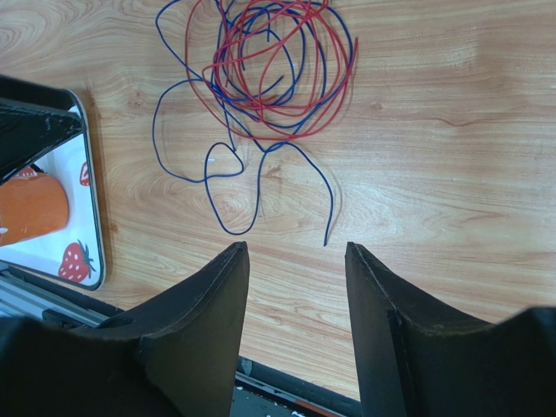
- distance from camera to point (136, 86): 42 cm
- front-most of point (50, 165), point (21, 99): point (21, 99)
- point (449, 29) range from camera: 24 cm
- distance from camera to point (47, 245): 59 cm
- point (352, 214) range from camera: 31 cm
